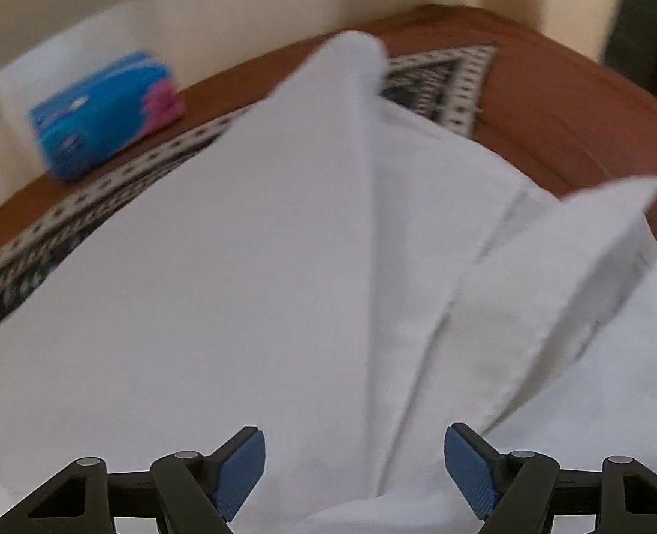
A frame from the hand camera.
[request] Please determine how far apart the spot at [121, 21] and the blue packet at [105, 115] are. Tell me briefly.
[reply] Close to 10.7 centimetres.
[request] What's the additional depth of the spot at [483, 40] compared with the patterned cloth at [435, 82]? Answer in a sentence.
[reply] The spot at [483, 40] is farther by 6.6 centimetres.
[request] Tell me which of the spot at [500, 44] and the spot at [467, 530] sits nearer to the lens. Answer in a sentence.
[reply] That's the spot at [467, 530].
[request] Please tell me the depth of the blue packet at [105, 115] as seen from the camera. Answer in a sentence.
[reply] It's roughly 32.6 centimetres from the lens.
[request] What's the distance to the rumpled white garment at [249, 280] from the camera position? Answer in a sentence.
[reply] It's about 23.7 centimetres away.
